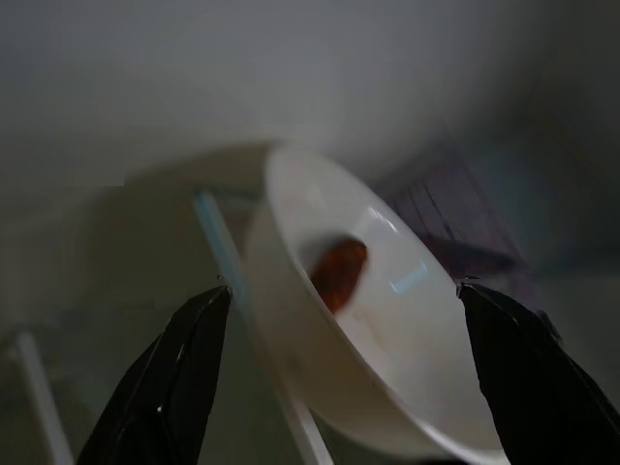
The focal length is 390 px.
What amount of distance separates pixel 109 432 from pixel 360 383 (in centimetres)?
7.6

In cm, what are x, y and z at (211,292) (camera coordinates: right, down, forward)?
(-2.5, 1.6, 10.0)

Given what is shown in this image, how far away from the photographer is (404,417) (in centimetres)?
11.4

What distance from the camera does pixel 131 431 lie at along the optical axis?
0.06 m

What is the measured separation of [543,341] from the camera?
0.261 feet

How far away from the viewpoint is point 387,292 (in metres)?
0.26

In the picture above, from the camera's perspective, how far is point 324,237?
0.748 ft

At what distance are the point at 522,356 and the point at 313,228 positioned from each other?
14.8cm

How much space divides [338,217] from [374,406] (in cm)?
13.2

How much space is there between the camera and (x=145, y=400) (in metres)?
0.07

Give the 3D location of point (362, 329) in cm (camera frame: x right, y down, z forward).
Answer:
(3.2, 6.1, 23.3)

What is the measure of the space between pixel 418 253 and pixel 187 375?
218 mm

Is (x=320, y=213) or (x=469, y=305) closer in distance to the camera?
(x=469, y=305)

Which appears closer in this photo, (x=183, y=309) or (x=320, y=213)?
(x=183, y=309)

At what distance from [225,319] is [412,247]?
0.19 meters

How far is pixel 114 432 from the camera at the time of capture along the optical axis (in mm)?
64

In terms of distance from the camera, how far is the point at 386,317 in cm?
24.6

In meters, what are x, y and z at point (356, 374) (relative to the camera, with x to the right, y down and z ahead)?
(0.015, 0.046, 0.121)

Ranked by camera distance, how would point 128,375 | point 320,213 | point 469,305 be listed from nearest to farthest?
1. point 128,375
2. point 469,305
3. point 320,213

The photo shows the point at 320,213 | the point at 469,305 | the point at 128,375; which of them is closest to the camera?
the point at 128,375

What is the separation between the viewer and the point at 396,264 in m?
0.26
